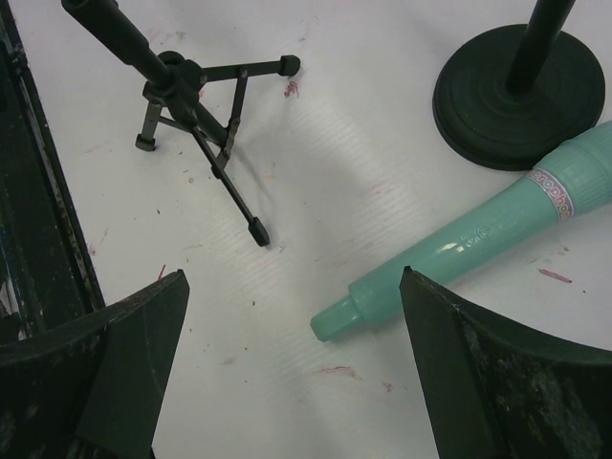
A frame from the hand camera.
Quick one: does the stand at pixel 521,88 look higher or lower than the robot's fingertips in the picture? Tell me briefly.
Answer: In the picture, the stand at pixel 521,88 appears higher than the robot's fingertips.
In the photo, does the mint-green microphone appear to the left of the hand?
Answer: no
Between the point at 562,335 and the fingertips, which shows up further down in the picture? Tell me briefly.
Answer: The point at 562,335 is further down in the picture.
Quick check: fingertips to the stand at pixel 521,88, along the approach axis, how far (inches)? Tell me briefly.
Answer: Around 5.9 inches to go.
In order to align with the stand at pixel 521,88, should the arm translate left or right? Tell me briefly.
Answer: Right!
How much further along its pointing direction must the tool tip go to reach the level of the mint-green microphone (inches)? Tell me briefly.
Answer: Looks like 3.0 inches.
